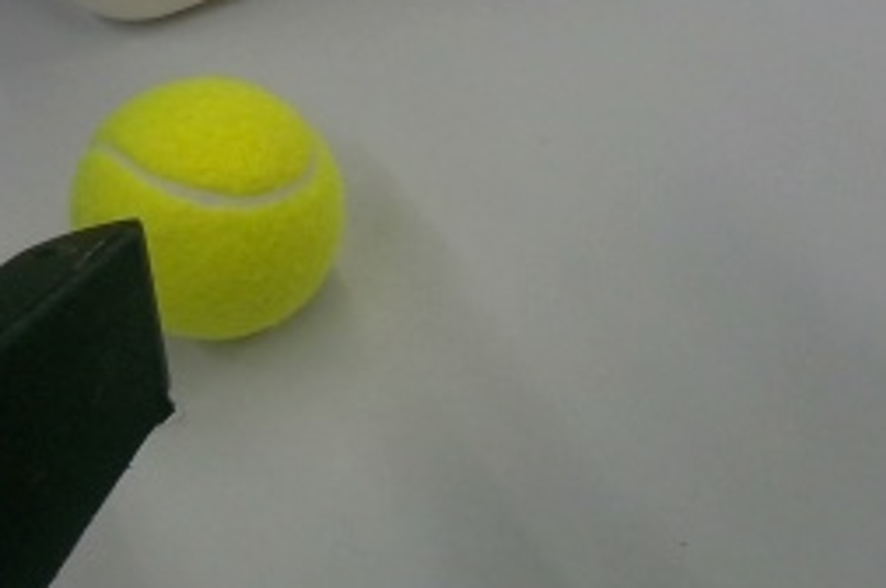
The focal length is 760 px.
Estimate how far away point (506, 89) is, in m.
0.281
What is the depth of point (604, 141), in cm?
26.6
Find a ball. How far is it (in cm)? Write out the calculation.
Location: (208, 162)
Endpoints: (129, 103), (304, 304)
Span in the image = √((304 - 129)² + (304 - 103)²) = 267 px
Actual span ≈ 6.3 cm
Distance = focal length · actual span / span in the image = 760 · 6.3 / 267 = 17.9 cm
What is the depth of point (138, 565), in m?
0.178
